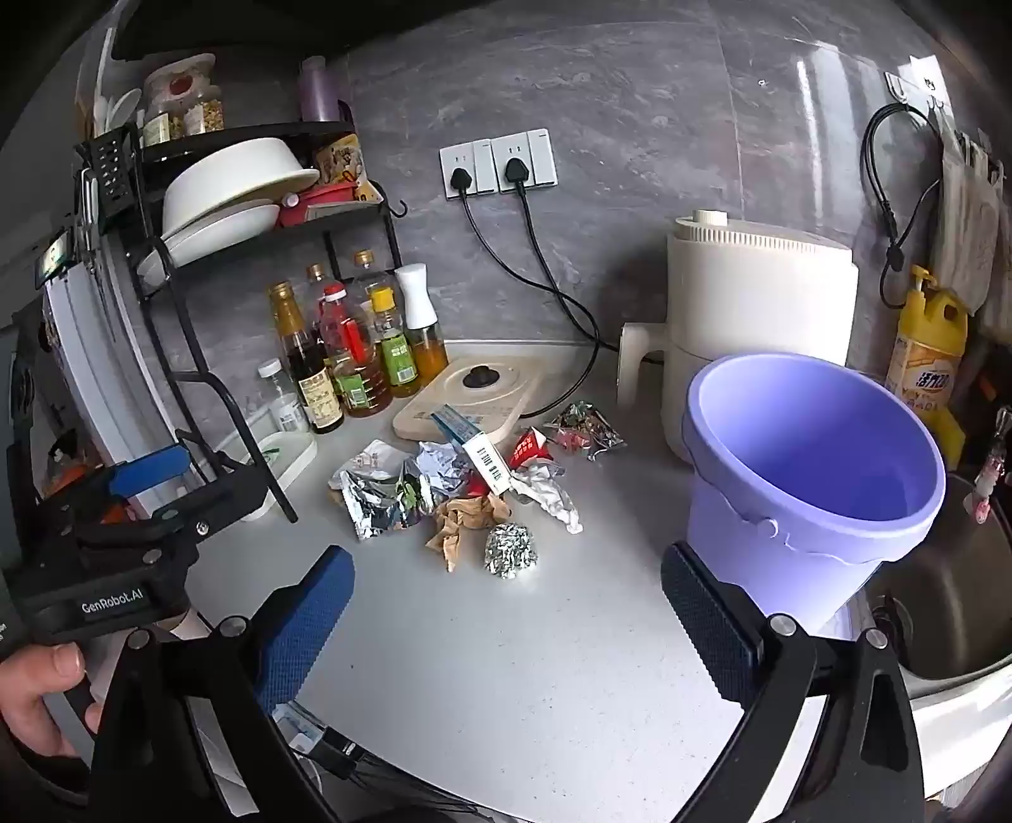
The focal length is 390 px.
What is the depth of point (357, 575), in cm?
34.7
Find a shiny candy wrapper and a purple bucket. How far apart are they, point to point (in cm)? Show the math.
Shiny candy wrapper: at (511, 552), depth ≈ 31.3 cm
Purple bucket: at (816, 481), depth ≈ 26.3 cm
Difference in the image plane ≈ 27.8 cm
Depth difference = 31.3 − 26.3 = 5.0 cm
Distance = √(difference in the image plane² + depth difference²) = √(27.8² + 5.0²) = 28.2 cm
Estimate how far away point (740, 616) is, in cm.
6.7
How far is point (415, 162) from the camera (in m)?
0.505
